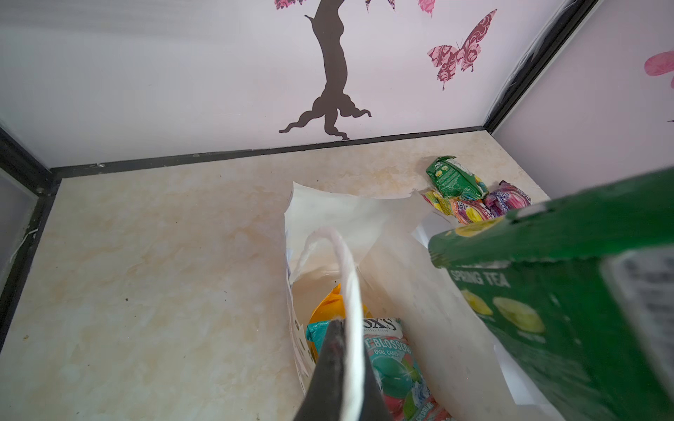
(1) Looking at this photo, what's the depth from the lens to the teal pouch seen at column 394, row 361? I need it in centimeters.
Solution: From the lens, the teal pouch seen at column 394, row 361 is about 24.5cm away.
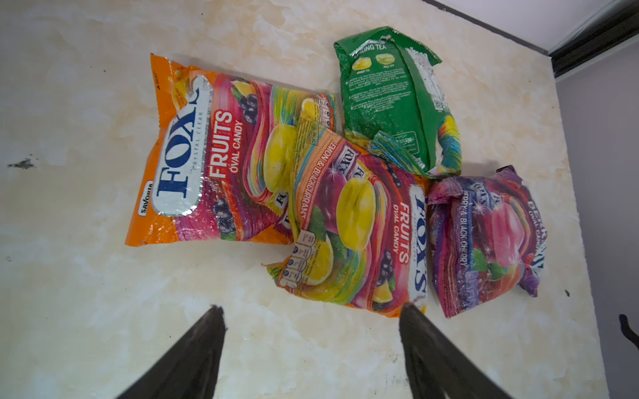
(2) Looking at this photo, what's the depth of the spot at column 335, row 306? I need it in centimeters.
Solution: From the lens, the spot at column 335, row 306 is about 19.0cm away.
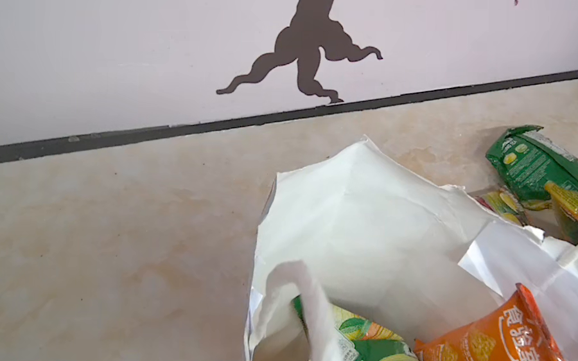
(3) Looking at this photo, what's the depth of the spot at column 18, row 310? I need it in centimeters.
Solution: From the lens, the spot at column 18, row 310 is about 42.4cm away.
